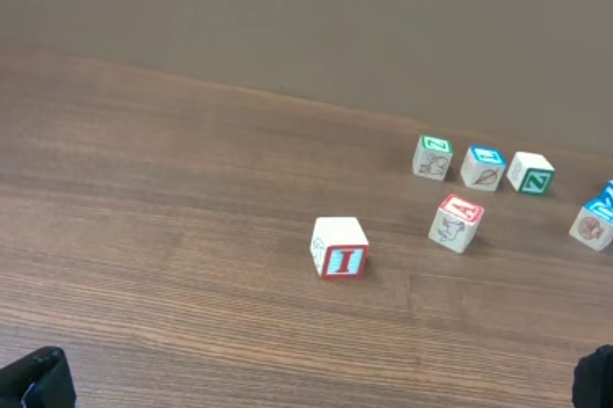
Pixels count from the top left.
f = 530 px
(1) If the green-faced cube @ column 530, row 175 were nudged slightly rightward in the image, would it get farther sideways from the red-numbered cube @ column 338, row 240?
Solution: Yes.
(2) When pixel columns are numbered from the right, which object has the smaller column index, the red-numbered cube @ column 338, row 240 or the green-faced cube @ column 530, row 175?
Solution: The green-faced cube.
